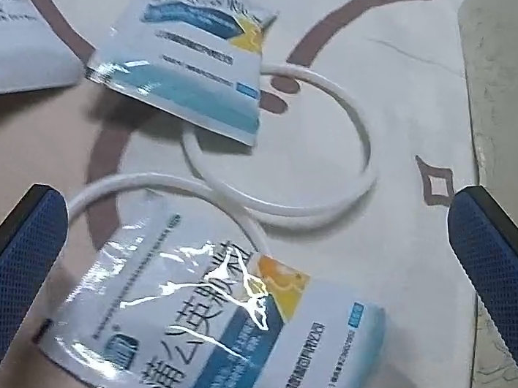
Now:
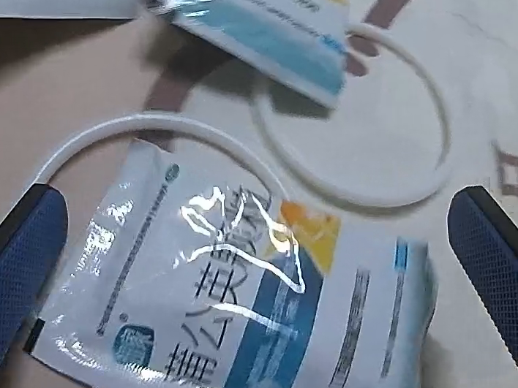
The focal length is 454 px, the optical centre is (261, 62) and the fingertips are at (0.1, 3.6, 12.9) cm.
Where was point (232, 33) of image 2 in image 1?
[155, 91]
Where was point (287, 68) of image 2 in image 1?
[206, 115]
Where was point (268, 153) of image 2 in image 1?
[198, 186]
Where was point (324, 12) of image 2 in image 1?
[238, 62]
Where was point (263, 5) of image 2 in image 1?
[181, 64]
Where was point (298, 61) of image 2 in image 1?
[215, 108]
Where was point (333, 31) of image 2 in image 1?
[247, 78]
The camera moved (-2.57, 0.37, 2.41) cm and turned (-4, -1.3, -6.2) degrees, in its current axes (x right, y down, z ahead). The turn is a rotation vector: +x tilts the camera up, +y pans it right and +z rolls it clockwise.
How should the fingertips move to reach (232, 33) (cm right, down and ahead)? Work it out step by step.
Same point in image 1: (155, 91)
Lens distortion: small
With the camera's turn undone = (155, 91) rotated by (4, 1.3, 6.2) degrees = (165, 48)
Shift in x = 165 - 232 = -67 px
Pixels from centre = 165 - 261 = -96 px
Depth = (focal length · move right - pixels from centre · move ahead) / shift = (454 · (-2.57) - (-96) · 2.41) / (-67) = (-1166.78 - (-231.36)) / (-67) = -935.42 / (-67) = 14.0 cm
Right of the camera = (x - centre x) · depth / focal length = (232 - 261) · 14.0 / 454 = -0.9 cm
Down from the camera = (y - centre y) · depth / focal length = (33 - 62) · 14.0 / 454 = -0.9 cm
From the fingertips = (right, down, depth) - fingertips = (-0.9, -0.9, 14.0) - (0.1, 3.6, 12.9) = (-1.0, -4.5, 1.1) cm
Would closing now pinch that exact spot? no
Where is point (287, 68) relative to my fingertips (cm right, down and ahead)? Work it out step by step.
Same point in image 1: (206, 115)
Lens distortion: small
With the camera's turn undone = (206, 115) rotated by (4, 1.3, 6.2) degrees = (213, 77)
Shift in x = 213 - 287 = -74 px
Pixels from centre = 213 - 261 = -48 px
Depth = (focal length · move right - pixels from centre · move ahead) / shift = (454 · (-2.57) - (-48) · 2.41) / (-74) = (-1166.78 - (-115.68)) / (-74) = -1051.1 / (-74) = 14.2 cm
Right of the camera = (x - centre x) · depth / focal length = (287 - 261) · 14.2 / 454 = 0.8 cm
Down from the camera = (y - centre y) · depth / focal length = (68 - 62) · 14.2 / 454 = 0.2 cm
From the fingertips = (right, down, depth) - fingertips = (0.8, 0.2, 14.2) - (0.1, 3.6, 12.9) = (0.7, -3.4, 1.3) cm
Would closing now pinch that exact spot? no
